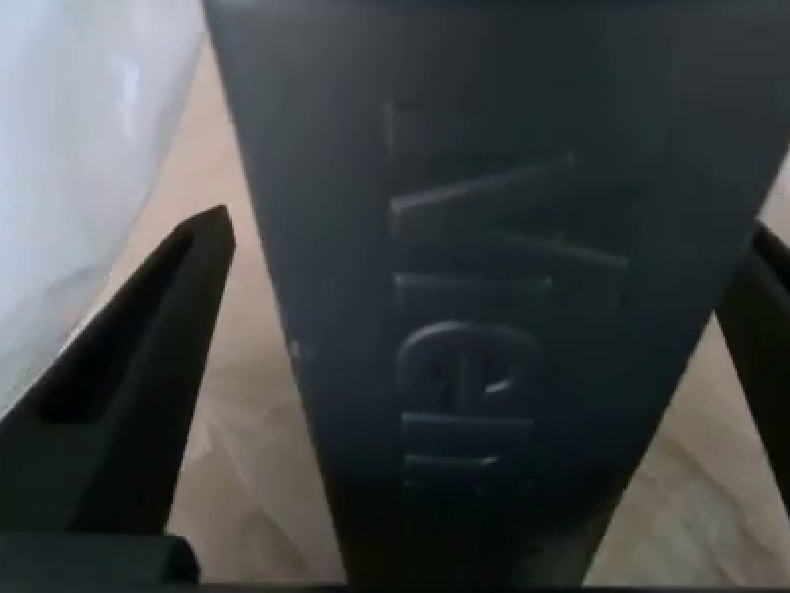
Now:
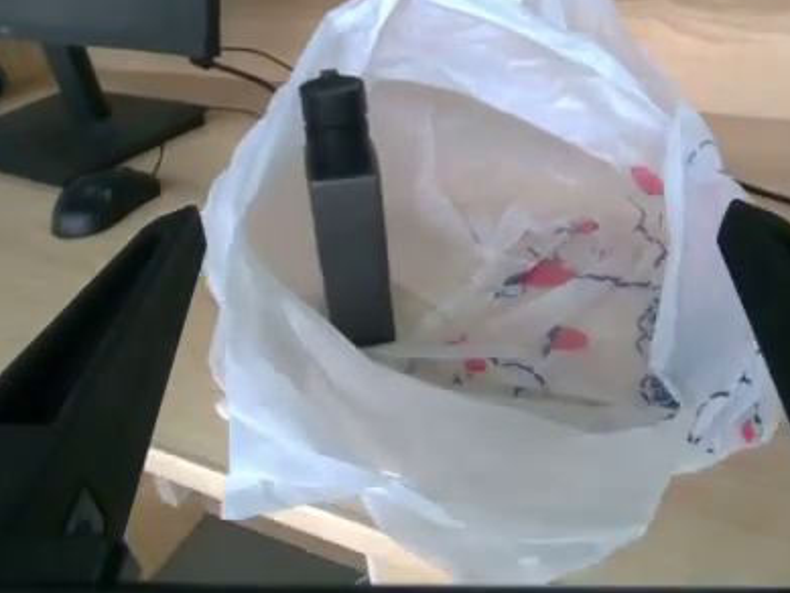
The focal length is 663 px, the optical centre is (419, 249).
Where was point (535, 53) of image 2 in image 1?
out of view
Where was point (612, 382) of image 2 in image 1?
out of view
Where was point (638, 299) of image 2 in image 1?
out of view
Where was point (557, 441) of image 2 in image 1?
out of view
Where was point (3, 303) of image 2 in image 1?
out of view
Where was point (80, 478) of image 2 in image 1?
on the gripper
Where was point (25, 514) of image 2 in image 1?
on the gripper
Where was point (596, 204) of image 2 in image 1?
out of view
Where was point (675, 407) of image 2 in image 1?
out of view
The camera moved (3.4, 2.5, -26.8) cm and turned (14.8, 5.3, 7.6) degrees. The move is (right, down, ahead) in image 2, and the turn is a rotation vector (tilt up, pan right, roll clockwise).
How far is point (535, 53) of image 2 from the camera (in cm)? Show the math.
Match in image 1: out of view, so can't triangulate
Estimated depth ≈ 38.2 cm
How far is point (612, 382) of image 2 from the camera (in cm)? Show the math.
Match in image 1: out of view, so can't triangulate
Estimated depth ≈ 31.7 cm
